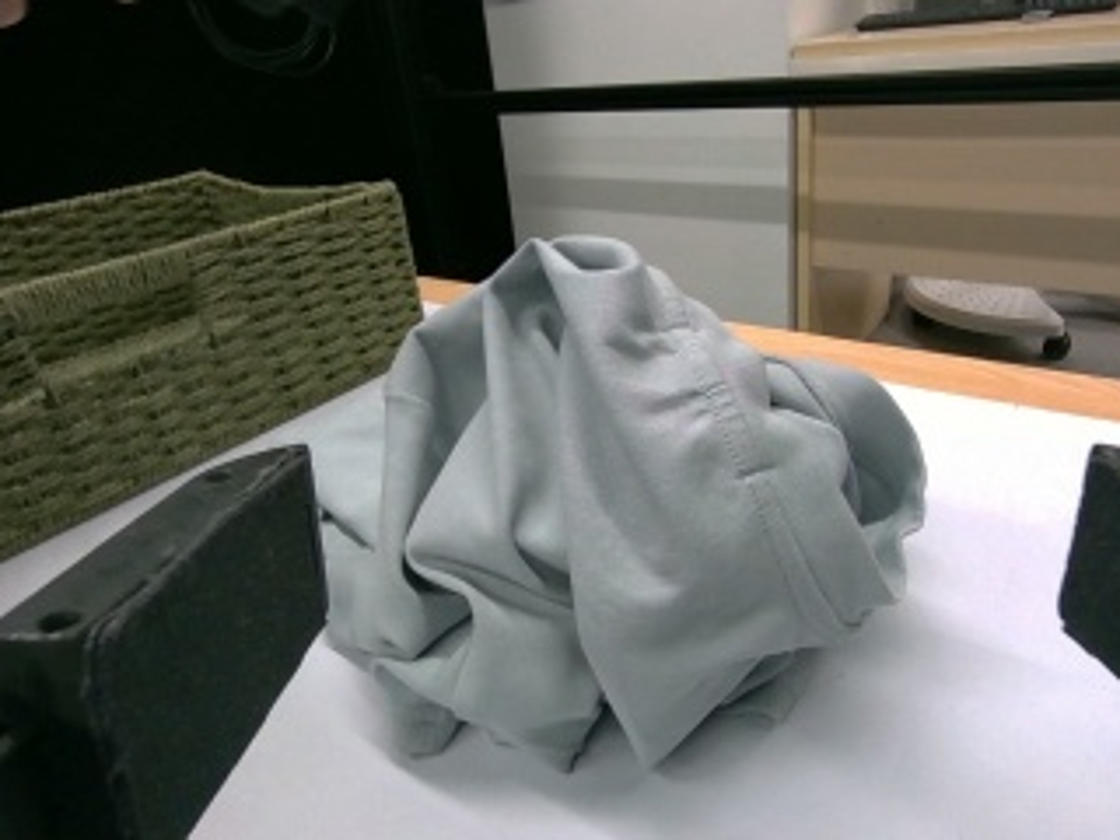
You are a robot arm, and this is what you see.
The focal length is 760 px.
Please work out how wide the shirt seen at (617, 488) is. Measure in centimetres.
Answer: 17.1 cm
